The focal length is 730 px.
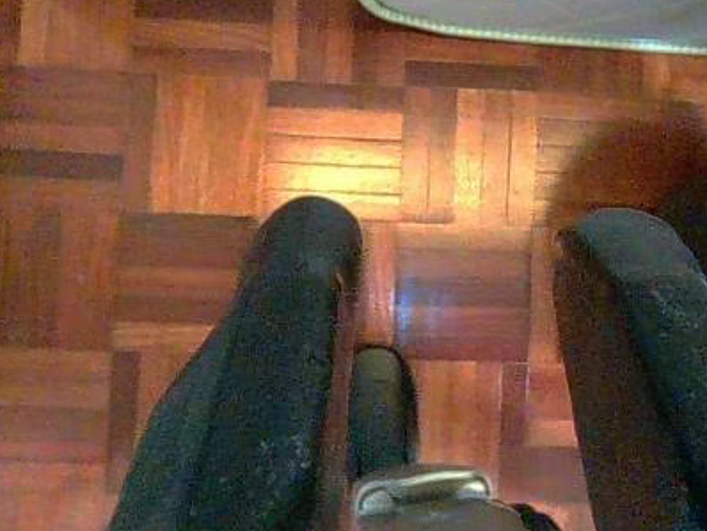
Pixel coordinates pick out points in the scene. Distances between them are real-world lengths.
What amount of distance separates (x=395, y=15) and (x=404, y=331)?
287mm

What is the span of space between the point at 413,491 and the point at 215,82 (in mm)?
460

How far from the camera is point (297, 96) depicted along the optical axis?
68.1 cm

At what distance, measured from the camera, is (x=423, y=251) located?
683 mm

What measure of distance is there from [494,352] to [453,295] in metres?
0.065

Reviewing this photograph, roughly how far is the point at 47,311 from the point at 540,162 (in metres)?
0.475

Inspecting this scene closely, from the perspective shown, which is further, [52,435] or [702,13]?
[52,435]

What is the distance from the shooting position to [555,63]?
0.677 m

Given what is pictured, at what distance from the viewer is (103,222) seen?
0.685m

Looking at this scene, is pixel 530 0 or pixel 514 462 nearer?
pixel 530 0

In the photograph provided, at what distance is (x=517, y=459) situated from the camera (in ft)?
2.245

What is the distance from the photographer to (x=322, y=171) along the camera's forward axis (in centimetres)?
68.2

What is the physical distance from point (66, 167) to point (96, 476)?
0.920 ft

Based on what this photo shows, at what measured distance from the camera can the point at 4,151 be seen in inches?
26.92

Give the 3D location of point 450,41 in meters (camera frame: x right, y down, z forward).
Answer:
(0.092, -0.214, 0.677)

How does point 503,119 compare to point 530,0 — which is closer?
point 530,0

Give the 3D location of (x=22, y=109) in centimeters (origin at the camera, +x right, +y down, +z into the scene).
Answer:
(-30.4, -14.5, 68.3)

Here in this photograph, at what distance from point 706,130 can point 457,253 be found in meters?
0.271

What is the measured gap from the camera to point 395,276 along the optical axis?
684mm

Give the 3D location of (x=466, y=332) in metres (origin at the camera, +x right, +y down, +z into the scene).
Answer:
(0.106, 0.062, 0.684)

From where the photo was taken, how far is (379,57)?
678 millimetres
